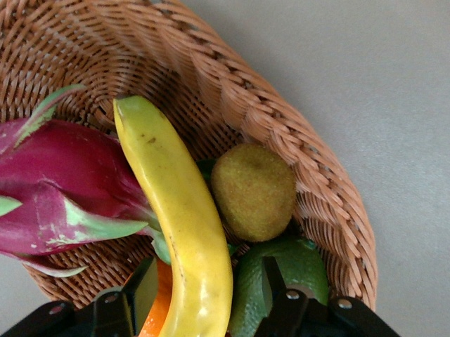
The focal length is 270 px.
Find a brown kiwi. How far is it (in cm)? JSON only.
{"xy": [253, 189], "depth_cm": 15.6}
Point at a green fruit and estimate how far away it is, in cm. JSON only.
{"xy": [295, 271], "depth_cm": 16.1}
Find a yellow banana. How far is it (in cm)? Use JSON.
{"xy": [179, 218], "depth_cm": 15.6}
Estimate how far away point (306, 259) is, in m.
0.165
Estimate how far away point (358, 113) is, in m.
0.196
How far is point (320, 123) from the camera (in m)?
0.204
